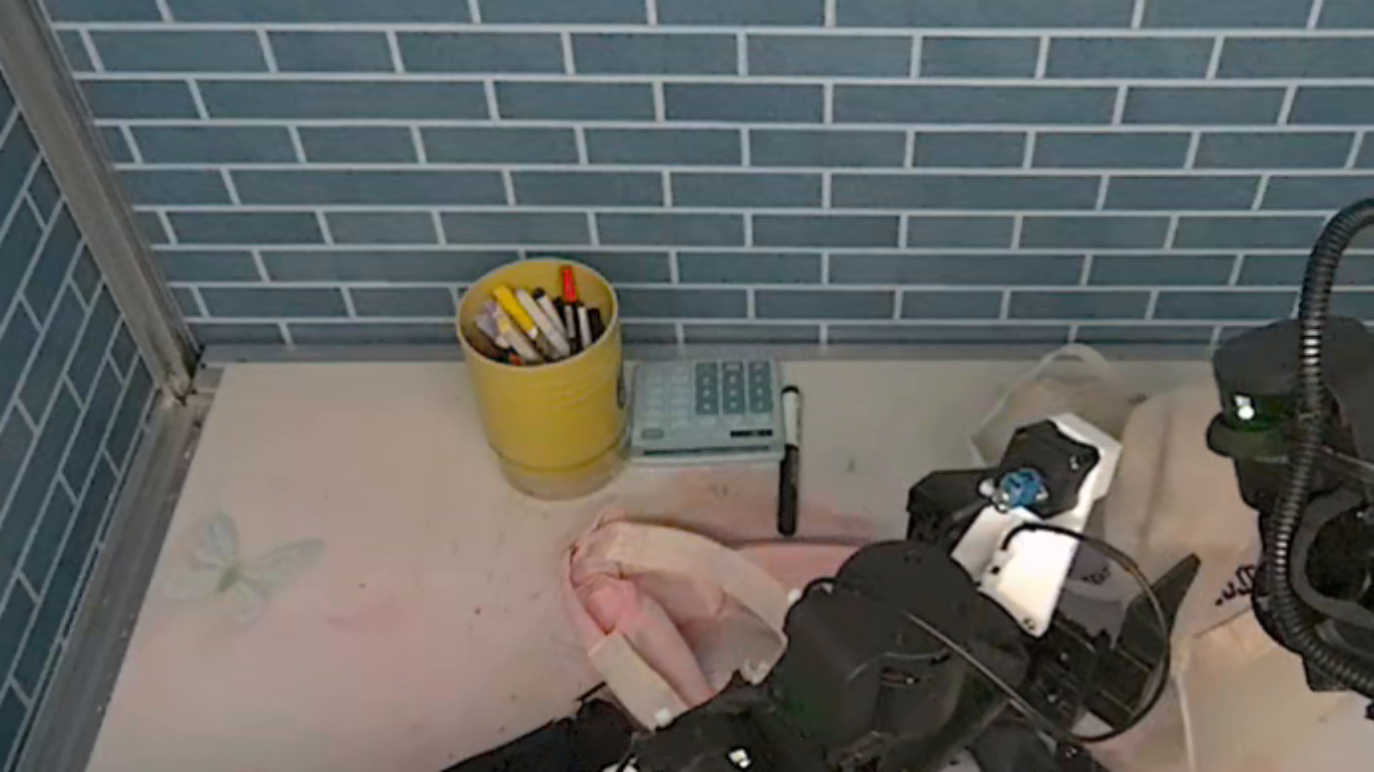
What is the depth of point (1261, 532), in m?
0.55
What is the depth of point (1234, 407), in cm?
54.0
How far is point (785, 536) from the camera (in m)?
1.11
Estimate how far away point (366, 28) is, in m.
1.03
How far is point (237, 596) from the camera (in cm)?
107.9
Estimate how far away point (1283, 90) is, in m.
1.08
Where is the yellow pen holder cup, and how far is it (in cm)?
(541, 336), 109.7 cm
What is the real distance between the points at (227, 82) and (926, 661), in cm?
79.3
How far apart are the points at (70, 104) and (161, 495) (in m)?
0.31
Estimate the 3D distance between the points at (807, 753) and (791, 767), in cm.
2.4
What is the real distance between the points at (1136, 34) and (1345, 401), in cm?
61.2
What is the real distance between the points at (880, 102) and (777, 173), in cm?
10.2
